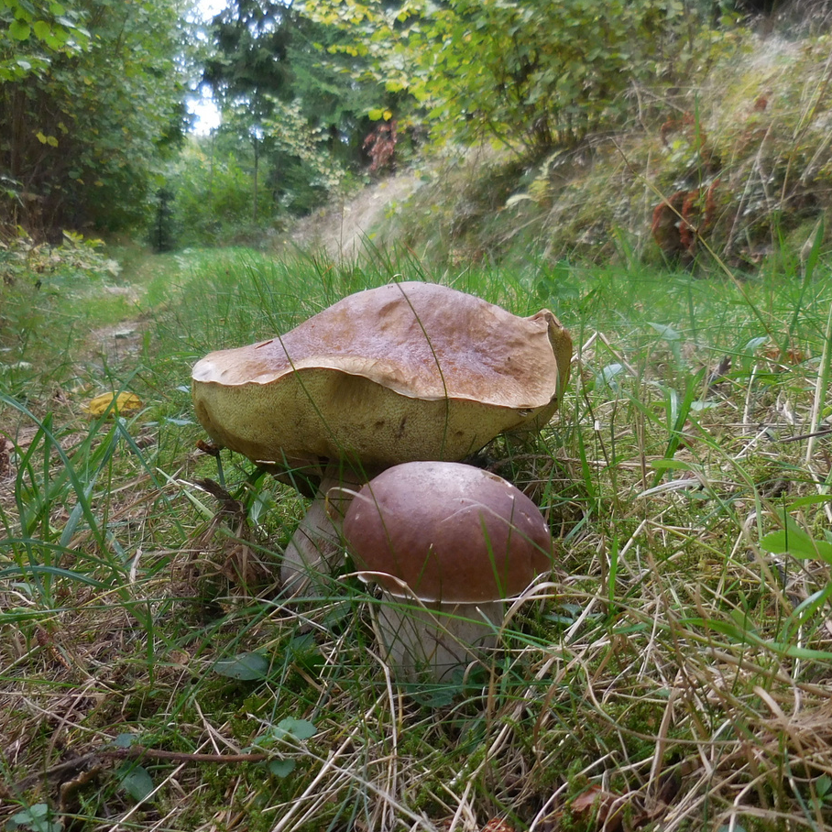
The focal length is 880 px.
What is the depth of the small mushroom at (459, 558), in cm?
36.3
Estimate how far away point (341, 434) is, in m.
0.422
